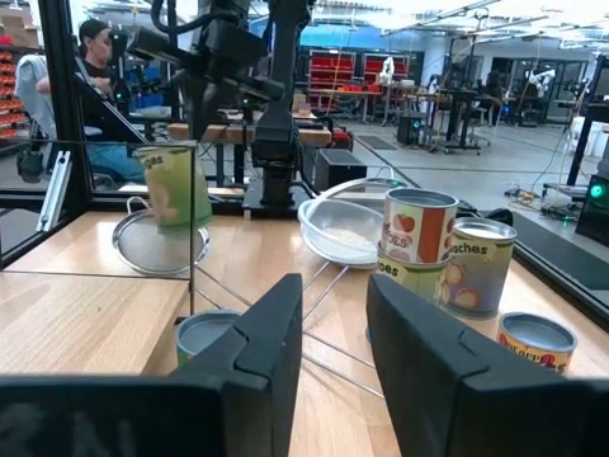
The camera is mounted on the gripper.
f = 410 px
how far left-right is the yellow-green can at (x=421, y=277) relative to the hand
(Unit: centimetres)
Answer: right 9.8 centimetres
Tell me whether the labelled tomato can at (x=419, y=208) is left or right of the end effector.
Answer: right
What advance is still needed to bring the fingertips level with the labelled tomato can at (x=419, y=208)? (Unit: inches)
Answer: ~9.3 inches
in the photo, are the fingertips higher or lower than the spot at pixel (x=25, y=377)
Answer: higher
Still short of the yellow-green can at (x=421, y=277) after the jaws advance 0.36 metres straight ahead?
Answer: no
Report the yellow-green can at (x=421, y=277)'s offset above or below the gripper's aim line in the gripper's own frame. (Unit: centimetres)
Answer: down 11.3 centimetres
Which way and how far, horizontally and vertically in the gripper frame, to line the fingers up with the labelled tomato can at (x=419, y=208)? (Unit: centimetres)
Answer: right 9.1 centimetres; down 5.0 centimetres
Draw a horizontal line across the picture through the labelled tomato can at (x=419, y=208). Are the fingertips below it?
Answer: yes
